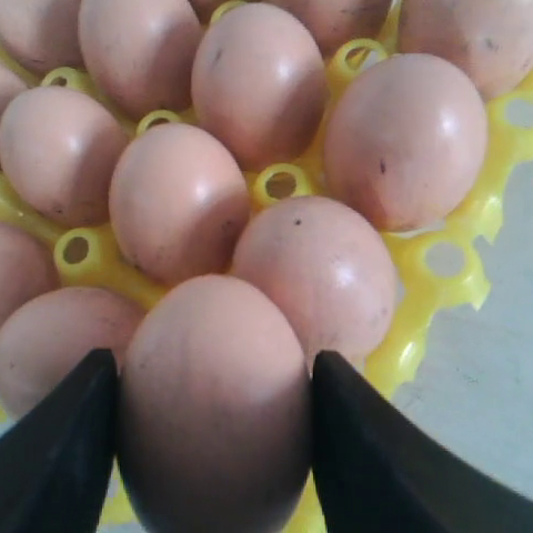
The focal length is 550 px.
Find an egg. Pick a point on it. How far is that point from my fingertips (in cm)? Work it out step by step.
Where the fingertips would meet: pixel (215, 389), depth ≈ 12.0 cm
Egg: pixel (215, 402), depth ≈ 9.4 cm
Forward = object depth - fingertip depth = 9.4 - 12.0 = -2.6 cm
Right of the fingertips ≈ 0.0 cm
Down from the fingertips ≈ -0.5 cm
Straight-line distance = sqrt(forward^2 + right^2 + down^2) = sqrt((-2.6)^2 + 0.0^2 + (-0.5)^2) = 2.6 cm
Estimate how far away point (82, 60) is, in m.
0.21
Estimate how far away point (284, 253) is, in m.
0.13
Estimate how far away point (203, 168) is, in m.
0.15
